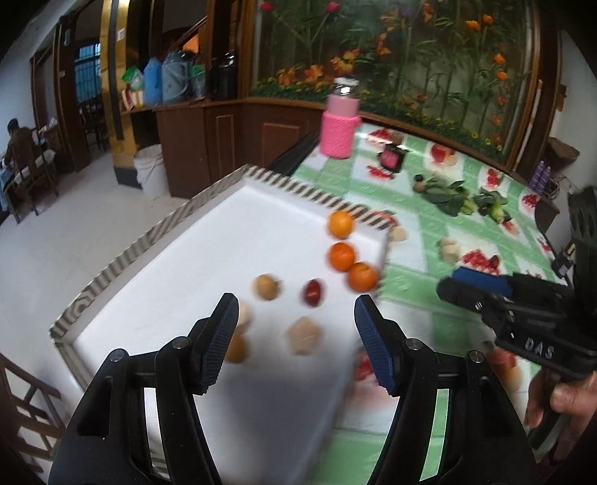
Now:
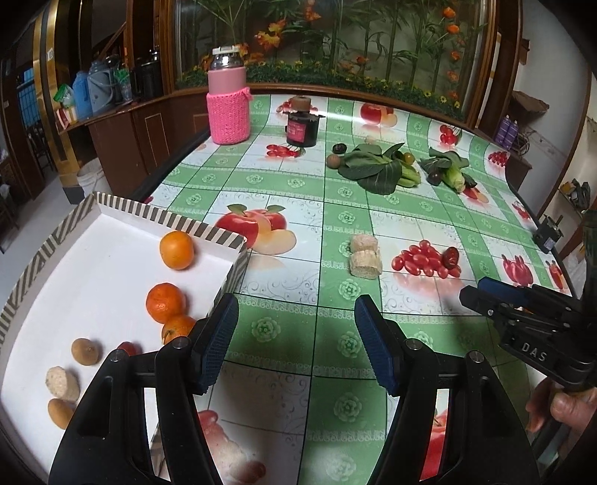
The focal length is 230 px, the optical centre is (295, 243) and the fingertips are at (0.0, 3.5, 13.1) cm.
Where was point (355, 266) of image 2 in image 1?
[446, 254]
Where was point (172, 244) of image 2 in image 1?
[342, 219]
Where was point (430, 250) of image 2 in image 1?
[482, 256]
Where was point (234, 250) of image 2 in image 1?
[381, 231]
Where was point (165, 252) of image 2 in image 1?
[335, 223]
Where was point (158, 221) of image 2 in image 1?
[320, 201]
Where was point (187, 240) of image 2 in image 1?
[352, 218]
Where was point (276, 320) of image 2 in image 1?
[406, 278]
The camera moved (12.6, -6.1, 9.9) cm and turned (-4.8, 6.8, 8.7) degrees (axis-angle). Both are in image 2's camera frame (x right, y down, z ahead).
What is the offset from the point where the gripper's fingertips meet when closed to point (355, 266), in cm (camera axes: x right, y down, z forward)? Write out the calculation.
In image 1: (446, 254)
Lens distortion: too large to triangulate
Depth ~ 19.8 cm
Right of the camera = (x - centre x) * depth / focal length = (355 - 295) * 19.8 / 230 = 5.2 cm
Down from the camera = (y - centre y) * depth / focal length = (266 - 243) * 19.8 / 230 = 2.0 cm
From the fingertips = (right, down, depth) - fingertips = (5.2, 2.0, 19.8) - (0.0, 3.5, 13.1) = (5.2, -1.5, 6.7) cm
Between the fingers? no
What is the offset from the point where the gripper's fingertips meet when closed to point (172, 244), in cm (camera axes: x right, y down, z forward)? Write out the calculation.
In image 1: (342, 219)
Lens distortion: too large to triangulate
Depth ~ 17.6 cm
Right of the camera ~ -10.4 cm
Down from the camera ~ 0.1 cm
From the fingertips = (right, down, depth) - fingertips = (-10.4, 0.1, 17.6) - (0.0, 3.5, 13.1) = (-10.4, -3.4, 4.5) cm
Between the fingers? no
